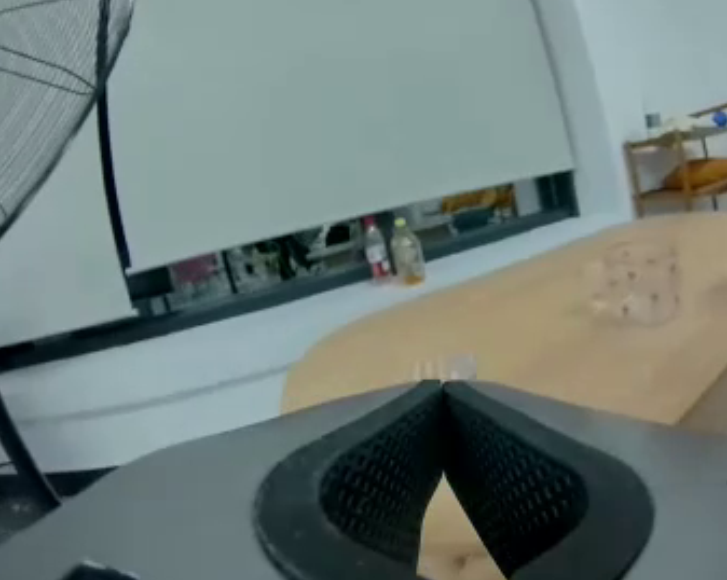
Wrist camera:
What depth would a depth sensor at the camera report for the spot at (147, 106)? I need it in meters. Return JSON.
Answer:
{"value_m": 0.860}
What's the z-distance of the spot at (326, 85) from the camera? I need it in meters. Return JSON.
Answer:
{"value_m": 0.932}
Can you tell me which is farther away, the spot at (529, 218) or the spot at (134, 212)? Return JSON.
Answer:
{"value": "spot at (529, 218)"}
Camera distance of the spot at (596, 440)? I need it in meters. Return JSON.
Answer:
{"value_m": 0.069}
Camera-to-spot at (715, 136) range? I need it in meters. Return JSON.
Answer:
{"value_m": 0.948}
